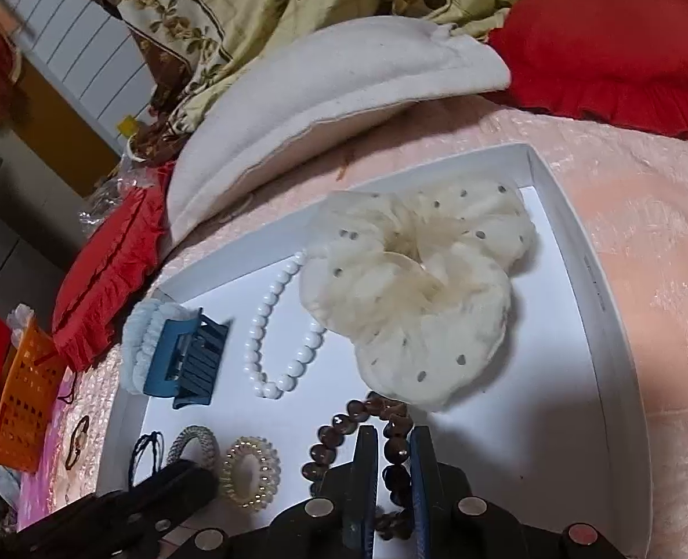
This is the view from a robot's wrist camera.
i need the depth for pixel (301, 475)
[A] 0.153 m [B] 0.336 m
A
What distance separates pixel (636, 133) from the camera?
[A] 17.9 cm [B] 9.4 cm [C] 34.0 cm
A
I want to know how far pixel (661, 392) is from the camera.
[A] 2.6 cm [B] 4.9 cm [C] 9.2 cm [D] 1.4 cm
C
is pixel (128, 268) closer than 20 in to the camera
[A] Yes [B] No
A
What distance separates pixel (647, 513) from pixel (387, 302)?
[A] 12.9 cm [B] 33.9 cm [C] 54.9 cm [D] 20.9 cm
A
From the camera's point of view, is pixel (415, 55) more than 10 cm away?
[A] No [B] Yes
B
